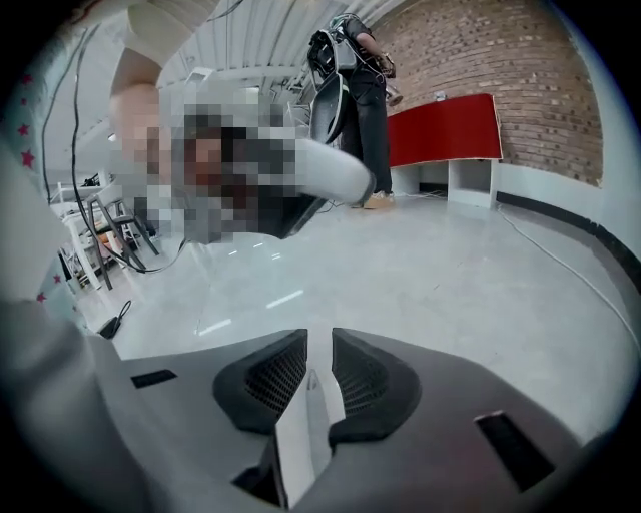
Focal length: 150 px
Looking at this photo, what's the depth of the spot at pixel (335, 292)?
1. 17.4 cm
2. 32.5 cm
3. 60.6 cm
2
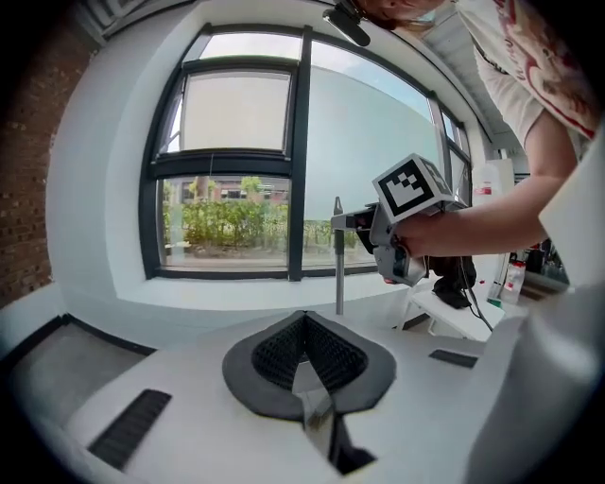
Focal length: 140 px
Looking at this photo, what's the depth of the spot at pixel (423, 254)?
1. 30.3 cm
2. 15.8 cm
2
